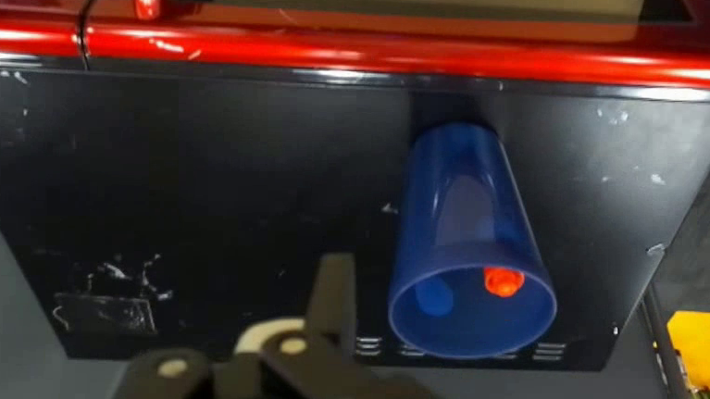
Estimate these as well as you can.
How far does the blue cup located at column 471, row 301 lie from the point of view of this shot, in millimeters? Around 391 millimeters.
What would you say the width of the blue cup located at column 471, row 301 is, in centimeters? Around 7.2 centimeters.
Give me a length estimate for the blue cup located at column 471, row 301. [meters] Around 0.130 meters.
